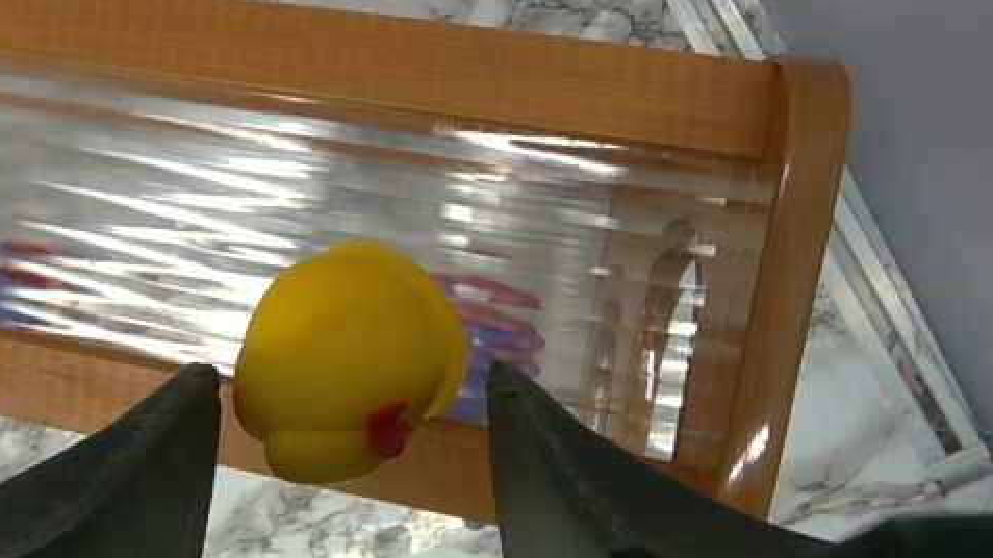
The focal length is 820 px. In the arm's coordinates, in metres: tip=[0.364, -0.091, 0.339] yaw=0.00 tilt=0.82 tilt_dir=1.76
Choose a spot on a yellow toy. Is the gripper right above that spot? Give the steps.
Yellow toy: pixel (352, 357)
Where the gripper would land: (351, 376)
Offset right in the picture ~ 0.005 m
Offset up in the picture ~ 0.007 m
Picture right, in the arm's axes = (cos(yaw), sin(yaw)) = (cos(0.00), sin(0.00)) = (1.000, 0.000)
Picture up, in the arm's axes = (-sin(yaw), cos(yaw)) = (0.000, 1.000)
Move = offset right * picture right + offset up * picture up = 0.005 * (1.000, 0.000) + 0.007 * (0.000, 1.000) = (0.005, 0.007) m
Target = tip + move = (0.364, -0.091) + (0.005, 0.007) = (0.369, -0.084) m
Distance to move = sqrt(0.005**2 + 0.007**2) = 0.009 m
Lined up (within 0.02 m)? 0.009 < 0.02, so yes
